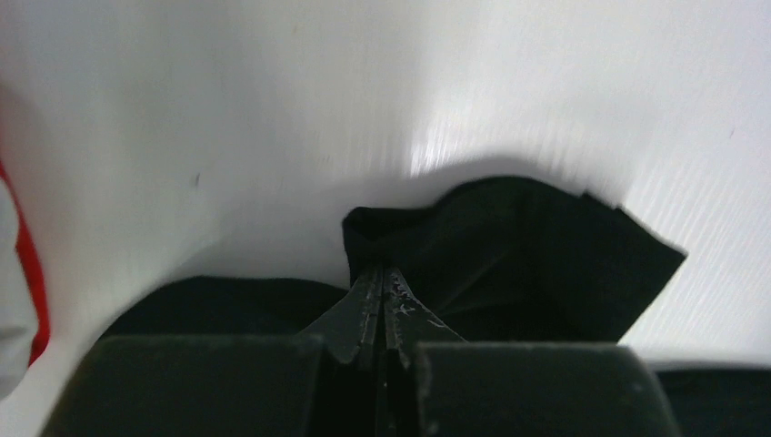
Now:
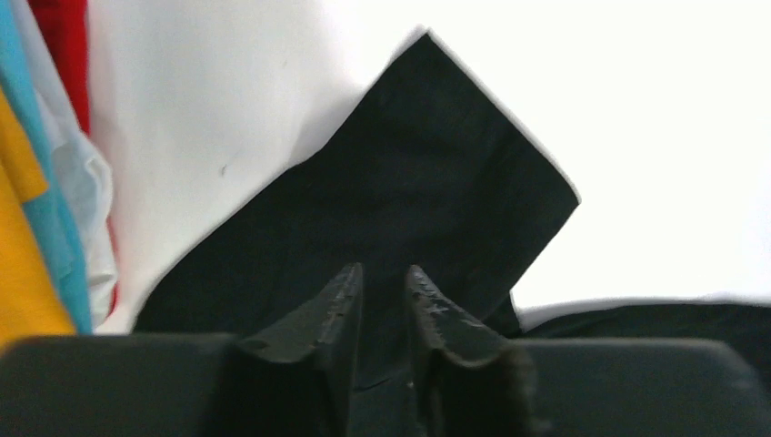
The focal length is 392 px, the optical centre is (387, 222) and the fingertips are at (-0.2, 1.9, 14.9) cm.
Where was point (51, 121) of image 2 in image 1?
out of view
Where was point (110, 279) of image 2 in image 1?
[25, 331]
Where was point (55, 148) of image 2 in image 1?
out of view
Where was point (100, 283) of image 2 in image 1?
[9, 338]
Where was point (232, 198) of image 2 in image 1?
[209, 219]
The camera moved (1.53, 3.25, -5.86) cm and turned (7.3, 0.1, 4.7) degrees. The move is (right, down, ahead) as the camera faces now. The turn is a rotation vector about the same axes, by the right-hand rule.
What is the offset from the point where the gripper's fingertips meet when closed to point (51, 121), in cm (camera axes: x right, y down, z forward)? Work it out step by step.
Same point in image 1: out of view, so can't triangulate
Estimated depth ≈ 14.9 cm
Right of the camera ≈ -13.0 cm
Down from the camera ≈ -3.9 cm
Offset = (right, down, depth) − fingertips = (-13.0, -3.9, 14.9) − (-0.2, 1.9, 14.9) = (-12.8, -5.8, 0.0) cm
Would closing now pinch that exact spot? no
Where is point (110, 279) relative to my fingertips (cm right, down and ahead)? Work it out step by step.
Same point in image 1: (25, 331)
Lens distortion: small
With the camera's turn undone = (25, 331) rotated by (-7.3, -0.1, -4.7) degrees = (18, 419)
Disparity in y = 419 − 279 = 140 px
Pixels from centre = 419 − 222 = 197 px
Depth = (focal length × move down − pixels from centre × move ahead) / disparity = (392 × 3.25 − 197 × (-5.86)) / 140 = (1274 − (-1154.42)) / 140 = 2428.42 / 140 = 17.3 cm
Right of the camera ≈ -12.4 cm
Down from the camera ≈ 2.5 cm
Offset = (right, down, depth) − fingertips = (-12.4, 2.5, 17.3) − (-0.2, 1.9, 14.9) = (-12.2, 0.6, 2.4) cm
Would closing now pinch that exact spot? no
